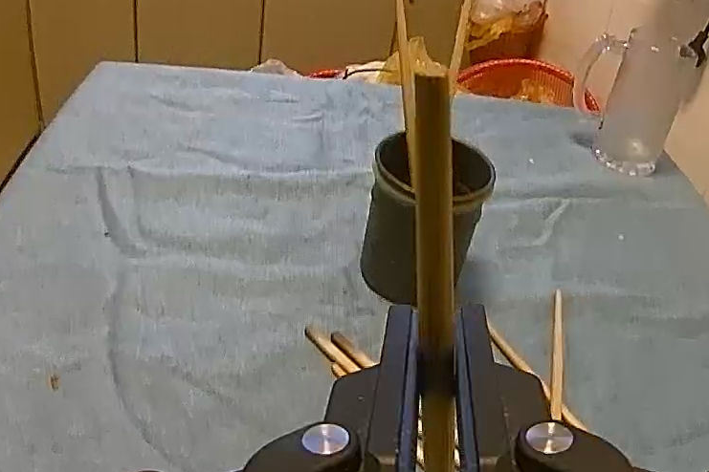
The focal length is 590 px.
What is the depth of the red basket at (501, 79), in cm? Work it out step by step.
Real size ≈ 21.1 cm
Opposite edges: (463, 71), (573, 86)
Size in the image = √((573 − 463)² + (86 − 71)²) = 111 px
Depth = focal length × real size / size in the image = 590 × 21.1 / 111 = 112.2 cm
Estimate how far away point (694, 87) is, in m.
0.836
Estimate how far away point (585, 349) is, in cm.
40.5
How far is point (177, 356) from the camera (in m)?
0.329
